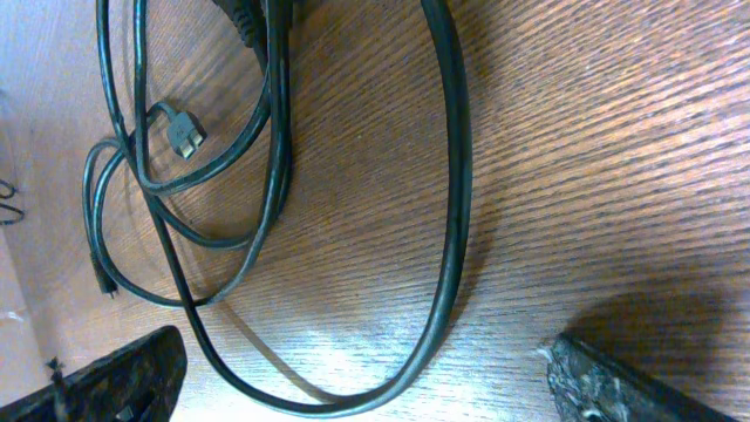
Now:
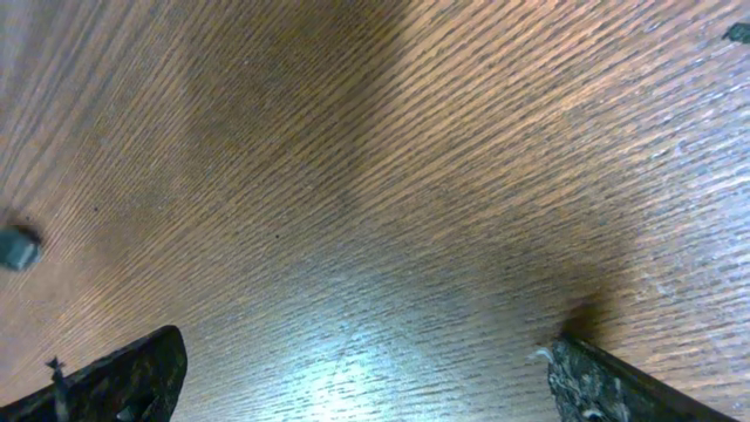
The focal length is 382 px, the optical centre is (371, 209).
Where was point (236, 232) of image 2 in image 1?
[319, 276]
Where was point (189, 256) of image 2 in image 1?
[273, 278]
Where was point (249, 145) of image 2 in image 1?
[346, 208]
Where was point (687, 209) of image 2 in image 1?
out of view
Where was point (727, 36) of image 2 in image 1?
out of view
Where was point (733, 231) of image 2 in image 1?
out of view
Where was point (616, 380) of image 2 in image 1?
on the gripper
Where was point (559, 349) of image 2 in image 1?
on the gripper
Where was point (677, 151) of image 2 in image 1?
out of view
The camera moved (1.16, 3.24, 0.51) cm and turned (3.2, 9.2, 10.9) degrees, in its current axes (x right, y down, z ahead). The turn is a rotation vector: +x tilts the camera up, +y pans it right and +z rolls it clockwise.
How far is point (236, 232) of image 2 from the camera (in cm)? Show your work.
Match in image 1: (319, 276)
Lens distortion: small
With the camera's turn undone = (319, 276) rotated by (-3.2, -9.2, -10.9) degrees = (270, 316)
Disparity in y = 316 − 232 = 84 px
Pixels from centre = 316 − 209 = 107 px
Depth = (focal length × move down − pixels from centre × move ahead) / disparity = (382 × 3.24 − 107 × 0.51) / 84 = (1237.68 − 54.57) / 84 = 1183.11 / 84 = 14.1 cm
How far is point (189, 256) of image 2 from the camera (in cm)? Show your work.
Match in image 1: (273, 278)
Lens distortion: small
With the camera's turn undone = (273, 278) rotated by (-3.2, -9.2, -10.9) degrees = (221, 329)
Disparity in y = 329 − 256 = 73 px
Pixels from centre = 329 − 209 = 120 px
Depth = (focal length × move down − pixels from centre × move ahead) / disparity = (382 × 3.24 − 120 × 0.51) / 73 = (1237.68 − 61.2) / 73 = 1176.48 / 73 = 16.1 cm
